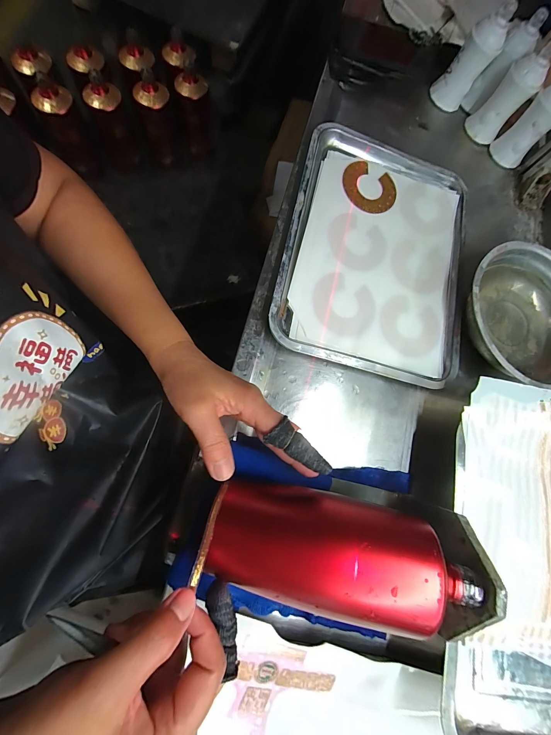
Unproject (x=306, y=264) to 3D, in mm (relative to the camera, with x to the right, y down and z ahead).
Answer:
(39, -132, 366)

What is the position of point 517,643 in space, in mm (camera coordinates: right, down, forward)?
(243, 277, 286)

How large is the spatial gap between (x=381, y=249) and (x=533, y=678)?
1.649 ft

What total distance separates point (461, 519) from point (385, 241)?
35.2 cm

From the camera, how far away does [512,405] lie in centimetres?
32.5

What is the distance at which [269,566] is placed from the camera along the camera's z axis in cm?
21.2

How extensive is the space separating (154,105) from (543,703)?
1117 mm

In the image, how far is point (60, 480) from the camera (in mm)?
221

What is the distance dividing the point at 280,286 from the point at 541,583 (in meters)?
0.43

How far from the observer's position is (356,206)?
0.41 m

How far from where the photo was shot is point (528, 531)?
1.012ft

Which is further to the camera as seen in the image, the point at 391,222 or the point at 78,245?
the point at 391,222

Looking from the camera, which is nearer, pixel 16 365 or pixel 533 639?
pixel 16 365

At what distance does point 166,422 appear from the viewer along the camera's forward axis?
348 millimetres

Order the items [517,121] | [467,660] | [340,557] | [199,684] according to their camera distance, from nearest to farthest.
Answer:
[199,684] < [340,557] < [467,660] < [517,121]

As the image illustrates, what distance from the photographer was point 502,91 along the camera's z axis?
447mm

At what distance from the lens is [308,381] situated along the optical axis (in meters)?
0.35

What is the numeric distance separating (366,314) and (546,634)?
1.271 feet

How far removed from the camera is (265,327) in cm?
34.5

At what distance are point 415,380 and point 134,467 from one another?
336 mm

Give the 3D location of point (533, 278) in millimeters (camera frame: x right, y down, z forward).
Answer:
(377, -130, 416)

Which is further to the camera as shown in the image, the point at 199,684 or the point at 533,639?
the point at 533,639

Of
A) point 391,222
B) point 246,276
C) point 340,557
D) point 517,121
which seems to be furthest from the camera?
point 246,276
